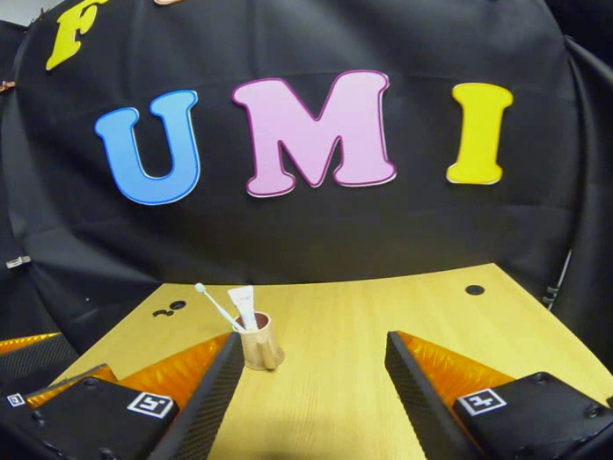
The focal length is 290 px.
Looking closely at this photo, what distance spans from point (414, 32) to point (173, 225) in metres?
0.854

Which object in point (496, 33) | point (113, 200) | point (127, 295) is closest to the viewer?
point (496, 33)

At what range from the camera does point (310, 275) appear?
82.7cm

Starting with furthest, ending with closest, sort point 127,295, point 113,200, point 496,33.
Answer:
point 127,295 → point 113,200 → point 496,33

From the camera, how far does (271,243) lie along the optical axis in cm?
76.2

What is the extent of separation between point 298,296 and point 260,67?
27.02 inches

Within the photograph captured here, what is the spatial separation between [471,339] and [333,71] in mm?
730

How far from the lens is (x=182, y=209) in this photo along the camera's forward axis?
27.78 inches

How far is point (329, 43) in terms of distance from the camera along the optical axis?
50.6 centimetres

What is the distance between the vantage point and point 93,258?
29.84 inches

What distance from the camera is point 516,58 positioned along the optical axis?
45.9 cm

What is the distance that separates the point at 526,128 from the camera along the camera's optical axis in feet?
1.822

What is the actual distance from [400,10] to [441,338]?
0.860 m

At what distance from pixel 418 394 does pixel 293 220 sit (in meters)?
0.638

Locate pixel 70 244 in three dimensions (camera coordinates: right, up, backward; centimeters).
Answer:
(-79.6, -7.6, -71.0)

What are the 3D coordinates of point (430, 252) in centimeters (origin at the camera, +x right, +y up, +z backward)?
(35.4, -7.9, -75.6)

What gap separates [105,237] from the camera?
74.7 cm

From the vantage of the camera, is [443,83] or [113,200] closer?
[443,83]

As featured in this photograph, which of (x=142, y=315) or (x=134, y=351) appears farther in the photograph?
(x=142, y=315)

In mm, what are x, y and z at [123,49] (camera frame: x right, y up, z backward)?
(-502, 537, -488)

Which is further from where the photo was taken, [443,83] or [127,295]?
[127,295]

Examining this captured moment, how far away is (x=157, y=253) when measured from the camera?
0.799 metres

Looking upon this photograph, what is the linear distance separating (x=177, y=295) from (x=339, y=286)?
53.1 cm
